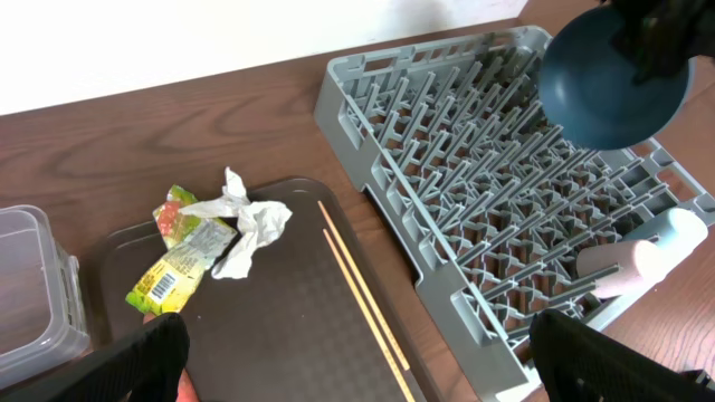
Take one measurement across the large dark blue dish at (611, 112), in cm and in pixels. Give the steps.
True size ~ 16.4 cm
Edge pixels: (547, 47), (667, 123)
Size in the image = sqrt((667 - 547)**2 + (123 - 47)**2) = 142 px
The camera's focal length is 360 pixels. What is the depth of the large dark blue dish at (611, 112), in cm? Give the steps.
Depth = focal length * true size / size in the image = 360 * 16.4 / 142 = 41.6 cm
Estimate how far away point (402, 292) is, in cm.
47.4
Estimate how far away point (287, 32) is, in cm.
58.4
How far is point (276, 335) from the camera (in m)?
0.41
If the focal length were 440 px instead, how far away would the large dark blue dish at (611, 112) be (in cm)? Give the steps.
Depth = focal length * true size / size in the image = 440 * 16.4 / 142 = 50.8 cm
